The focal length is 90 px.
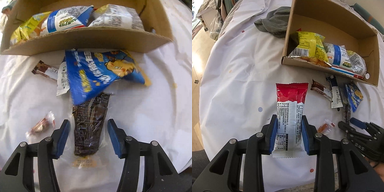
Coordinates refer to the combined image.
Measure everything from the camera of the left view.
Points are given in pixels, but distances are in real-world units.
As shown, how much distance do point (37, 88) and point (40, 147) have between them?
0.119 metres

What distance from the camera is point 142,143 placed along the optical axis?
0.071m

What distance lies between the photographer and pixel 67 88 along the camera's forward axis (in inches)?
4.28

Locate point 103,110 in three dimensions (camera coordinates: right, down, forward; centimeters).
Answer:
(1.0, 1.8, 10.8)

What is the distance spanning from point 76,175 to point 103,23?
8.37 inches

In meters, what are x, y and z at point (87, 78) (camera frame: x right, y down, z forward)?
(-0.008, -0.017, 0.089)

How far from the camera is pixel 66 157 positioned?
0.107m

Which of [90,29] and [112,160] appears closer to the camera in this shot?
[90,29]

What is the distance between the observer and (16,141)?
11.7cm

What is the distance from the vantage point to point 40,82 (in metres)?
0.142

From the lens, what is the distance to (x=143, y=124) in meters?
0.110

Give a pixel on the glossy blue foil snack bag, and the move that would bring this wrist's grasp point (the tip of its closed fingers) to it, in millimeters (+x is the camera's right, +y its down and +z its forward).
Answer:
(101, 73), offset (15, -62, -37)

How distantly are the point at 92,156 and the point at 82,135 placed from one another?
39 millimetres

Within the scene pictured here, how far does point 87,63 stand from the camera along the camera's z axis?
99 millimetres

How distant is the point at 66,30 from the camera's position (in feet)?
0.228

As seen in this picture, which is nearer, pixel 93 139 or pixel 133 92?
pixel 93 139

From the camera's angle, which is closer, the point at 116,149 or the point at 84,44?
the point at 116,149

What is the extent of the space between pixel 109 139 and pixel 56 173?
10.7 centimetres

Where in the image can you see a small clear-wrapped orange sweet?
[40,126]
